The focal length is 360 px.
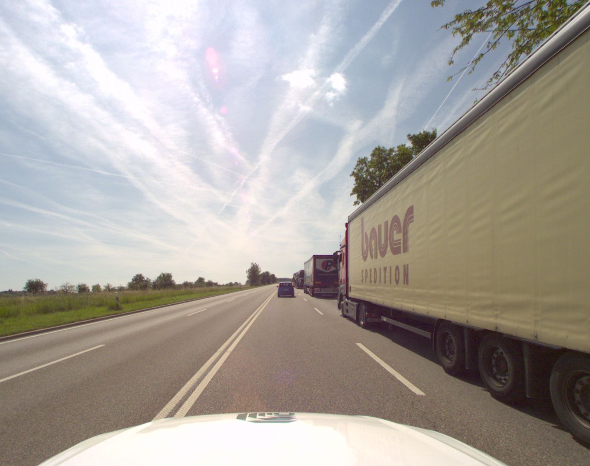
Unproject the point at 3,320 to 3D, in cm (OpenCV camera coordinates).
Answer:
(-1033, 303, 1140)

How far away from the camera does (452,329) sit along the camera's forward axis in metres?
5.76

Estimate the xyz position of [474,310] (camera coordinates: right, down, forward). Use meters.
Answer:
(2.46, 1.09, 5.11)

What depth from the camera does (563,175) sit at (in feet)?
12.3

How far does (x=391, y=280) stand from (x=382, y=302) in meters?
0.88

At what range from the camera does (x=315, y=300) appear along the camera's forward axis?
1143 inches

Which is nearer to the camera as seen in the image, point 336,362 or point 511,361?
point 511,361

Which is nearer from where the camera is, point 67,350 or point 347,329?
point 67,350

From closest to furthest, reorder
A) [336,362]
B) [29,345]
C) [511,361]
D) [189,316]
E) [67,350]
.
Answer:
1. [511,361]
2. [336,362]
3. [67,350]
4. [29,345]
5. [189,316]

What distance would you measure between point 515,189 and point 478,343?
6.88ft

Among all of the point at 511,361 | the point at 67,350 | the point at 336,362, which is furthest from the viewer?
the point at 67,350

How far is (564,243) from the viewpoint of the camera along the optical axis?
3.67 m

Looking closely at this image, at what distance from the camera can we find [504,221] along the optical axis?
15.1 feet

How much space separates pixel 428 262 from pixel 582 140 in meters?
3.39

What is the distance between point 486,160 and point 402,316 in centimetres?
537

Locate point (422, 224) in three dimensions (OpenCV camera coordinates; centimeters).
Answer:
(234, -12, 701)

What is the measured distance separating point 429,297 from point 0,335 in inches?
442

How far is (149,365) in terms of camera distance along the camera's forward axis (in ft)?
20.0

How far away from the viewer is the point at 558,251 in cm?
374

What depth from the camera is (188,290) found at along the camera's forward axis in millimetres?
36906

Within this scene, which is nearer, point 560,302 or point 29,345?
point 560,302

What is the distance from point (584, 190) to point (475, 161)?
1.90 m

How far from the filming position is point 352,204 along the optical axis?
88.2 ft
